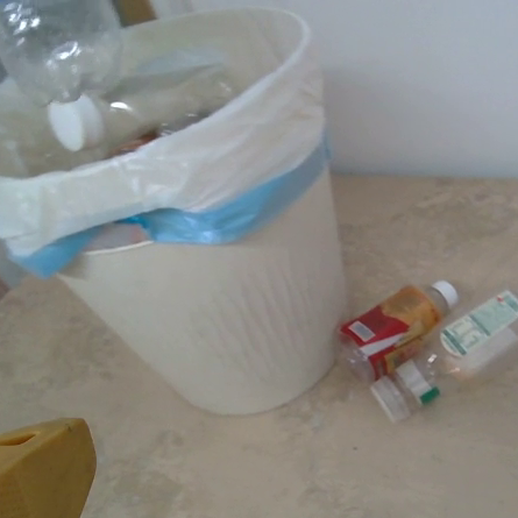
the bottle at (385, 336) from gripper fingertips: 33.1 cm.
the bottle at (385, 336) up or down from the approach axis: Down.
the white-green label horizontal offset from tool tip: 12.7 cm to the right.
